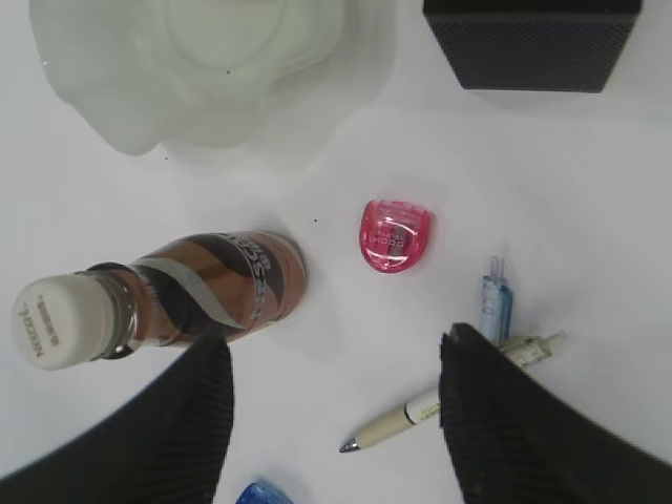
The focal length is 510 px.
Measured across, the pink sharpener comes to 37 millimetres.
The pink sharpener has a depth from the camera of 280 millimetres.
